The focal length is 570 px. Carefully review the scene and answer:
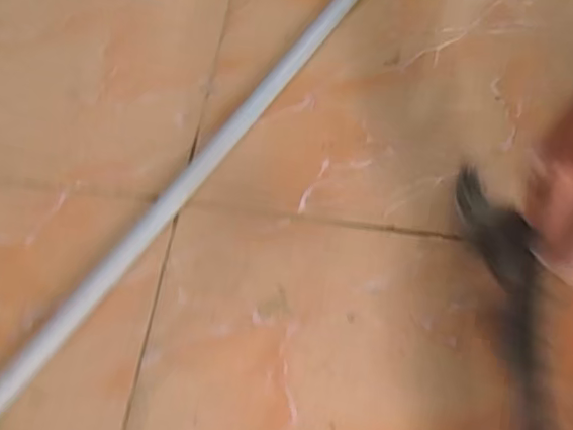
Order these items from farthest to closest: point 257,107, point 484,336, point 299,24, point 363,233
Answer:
point 299,24
point 257,107
point 363,233
point 484,336

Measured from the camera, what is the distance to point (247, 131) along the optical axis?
0.534 m

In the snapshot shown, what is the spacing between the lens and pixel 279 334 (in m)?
0.452

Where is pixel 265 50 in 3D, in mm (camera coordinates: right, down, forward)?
(-23, -174, 598)

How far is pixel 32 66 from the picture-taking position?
0.574 meters

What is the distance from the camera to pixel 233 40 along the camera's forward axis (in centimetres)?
61.0

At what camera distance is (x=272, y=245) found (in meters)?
0.487

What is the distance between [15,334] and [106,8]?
376 mm

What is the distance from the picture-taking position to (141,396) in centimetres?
41.9

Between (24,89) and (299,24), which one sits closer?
(24,89)

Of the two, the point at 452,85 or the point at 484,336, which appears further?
the point at 452,85

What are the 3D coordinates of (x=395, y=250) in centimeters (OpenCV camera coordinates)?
(9.1, 3.0, 48.6)

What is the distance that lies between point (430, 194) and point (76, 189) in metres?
0.320

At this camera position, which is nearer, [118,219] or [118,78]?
[118,219]

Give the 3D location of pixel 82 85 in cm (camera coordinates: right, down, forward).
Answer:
(-20.9, -13.2, 56.5)

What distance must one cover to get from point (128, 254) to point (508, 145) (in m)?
0.353

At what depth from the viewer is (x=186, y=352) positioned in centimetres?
43.7

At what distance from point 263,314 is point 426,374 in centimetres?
13.3

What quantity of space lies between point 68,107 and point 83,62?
61 millimetres

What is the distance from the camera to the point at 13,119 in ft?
1.768

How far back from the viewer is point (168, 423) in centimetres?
41.1

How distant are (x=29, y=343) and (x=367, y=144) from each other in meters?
0.341

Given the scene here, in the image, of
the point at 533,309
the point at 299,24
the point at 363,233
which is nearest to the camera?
the point at 533,309
